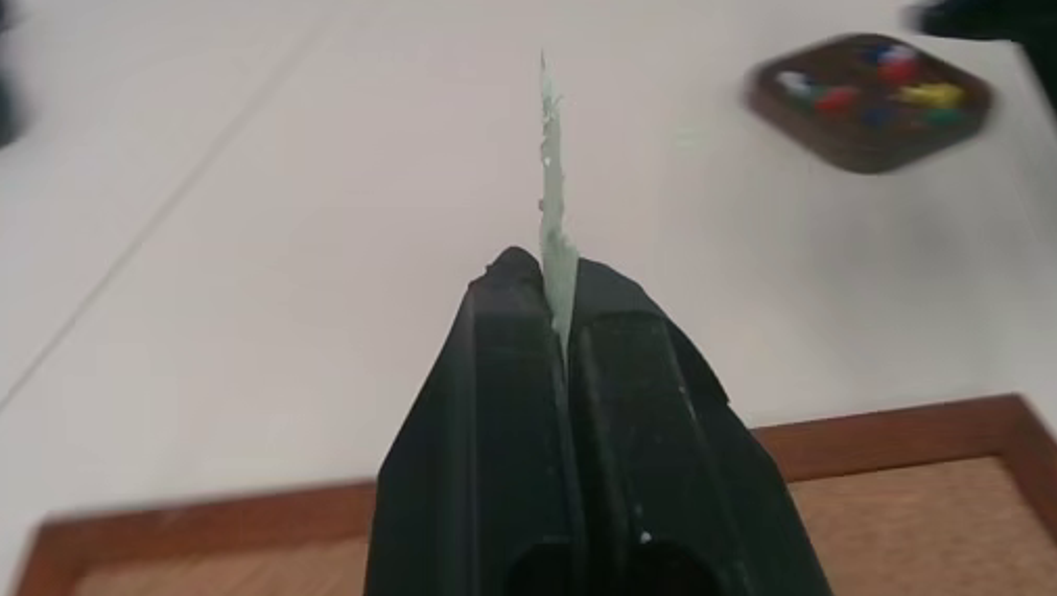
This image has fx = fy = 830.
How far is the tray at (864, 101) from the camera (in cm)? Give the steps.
Physical size: about 8.9 cm
Edges: (776, 58), (953, 144)
Apparent size = sqrt((953 - 776)^2 + (144 - 58)^2) = 197 px
Depth = focal length * physical size / apparent size = 830 * 8.9 / 197 = 37.5 cm
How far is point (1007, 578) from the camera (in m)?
0.200
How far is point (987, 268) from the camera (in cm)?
30.0
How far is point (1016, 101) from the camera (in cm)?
38.2
